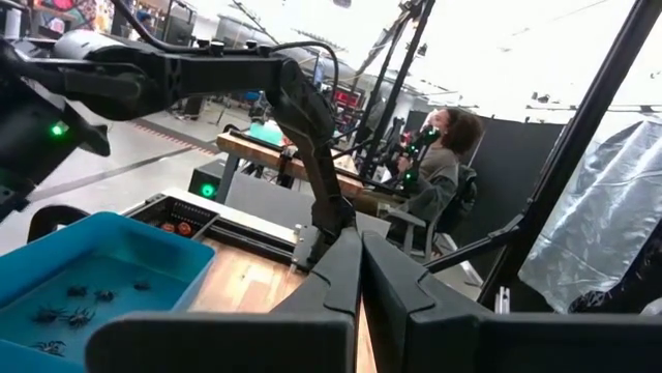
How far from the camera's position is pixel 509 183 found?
124.83 inches

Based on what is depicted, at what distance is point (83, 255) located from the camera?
1.573 feet

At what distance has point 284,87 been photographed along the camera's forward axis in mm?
416

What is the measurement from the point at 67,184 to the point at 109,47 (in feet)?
8.885

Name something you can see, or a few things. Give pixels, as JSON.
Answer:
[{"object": "person", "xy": [445, 155]}]

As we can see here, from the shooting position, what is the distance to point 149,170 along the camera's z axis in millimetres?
3106

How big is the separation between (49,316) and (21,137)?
0.814 feet

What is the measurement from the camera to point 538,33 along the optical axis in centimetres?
405.1

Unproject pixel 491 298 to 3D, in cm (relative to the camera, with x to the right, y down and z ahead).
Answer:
(33.1, 22.9, 69.4)

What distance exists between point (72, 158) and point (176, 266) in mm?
3021

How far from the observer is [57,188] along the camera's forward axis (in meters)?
2.272

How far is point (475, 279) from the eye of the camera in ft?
10.720

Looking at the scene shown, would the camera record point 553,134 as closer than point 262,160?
No

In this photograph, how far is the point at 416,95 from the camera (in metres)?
4.899

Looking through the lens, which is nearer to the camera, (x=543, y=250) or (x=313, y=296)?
(x=313, y=296)

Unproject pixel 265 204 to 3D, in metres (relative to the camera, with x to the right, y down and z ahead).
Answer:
(-0.322, 0.074, 1.597)

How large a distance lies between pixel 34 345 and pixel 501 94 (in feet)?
17.076

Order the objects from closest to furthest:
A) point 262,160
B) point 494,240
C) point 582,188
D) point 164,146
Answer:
point 494,240, point 262,160, point 582,188, point 164,146
